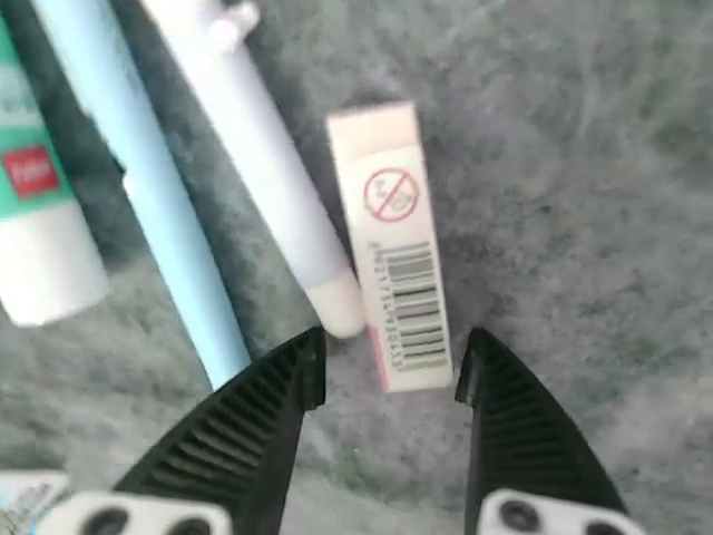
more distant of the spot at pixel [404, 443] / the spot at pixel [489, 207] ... The spot at pixel [404, 443].
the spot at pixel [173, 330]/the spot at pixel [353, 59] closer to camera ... The spot at pixel [353, 59].
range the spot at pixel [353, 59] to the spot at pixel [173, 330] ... 0.07m.
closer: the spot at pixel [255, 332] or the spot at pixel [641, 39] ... The spot at pixel [641, 39].
